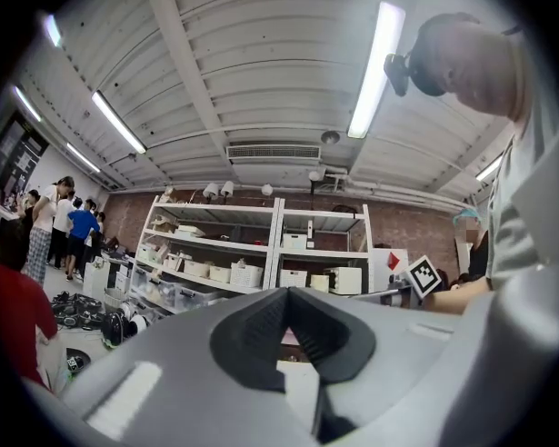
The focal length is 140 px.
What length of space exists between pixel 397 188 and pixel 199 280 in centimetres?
300.1

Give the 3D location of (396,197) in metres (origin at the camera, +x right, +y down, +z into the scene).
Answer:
(2.017, -0.445, 1.905)

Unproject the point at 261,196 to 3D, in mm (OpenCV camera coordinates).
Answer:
(-318, -470, 2357)

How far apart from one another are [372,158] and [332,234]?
138.0 centimetres

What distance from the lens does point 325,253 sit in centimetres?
128.0

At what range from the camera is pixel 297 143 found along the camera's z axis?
1.772 metres

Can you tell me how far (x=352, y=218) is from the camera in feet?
4.574

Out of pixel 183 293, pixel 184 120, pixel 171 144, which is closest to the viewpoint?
pixel 183 293

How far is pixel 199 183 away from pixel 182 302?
2.181 metres

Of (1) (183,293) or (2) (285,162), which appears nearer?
(1) (183,293)

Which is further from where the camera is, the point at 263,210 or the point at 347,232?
the point at 347,232

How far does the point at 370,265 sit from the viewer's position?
1185 mm

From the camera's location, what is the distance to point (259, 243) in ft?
5.029

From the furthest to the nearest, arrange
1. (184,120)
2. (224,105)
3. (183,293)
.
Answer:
(184,120) > (224,105) > (183,293)

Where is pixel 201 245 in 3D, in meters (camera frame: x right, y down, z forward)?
(-1.192, 0.341, 1.923)

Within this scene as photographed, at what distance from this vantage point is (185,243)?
193.9 cm

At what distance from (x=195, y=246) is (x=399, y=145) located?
3.488m

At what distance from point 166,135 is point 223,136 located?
1077mm

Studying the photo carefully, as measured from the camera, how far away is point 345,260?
1694 millimetres

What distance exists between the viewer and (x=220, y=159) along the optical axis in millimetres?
2201

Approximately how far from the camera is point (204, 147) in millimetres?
1950

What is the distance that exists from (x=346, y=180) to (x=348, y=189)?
15.9 cm
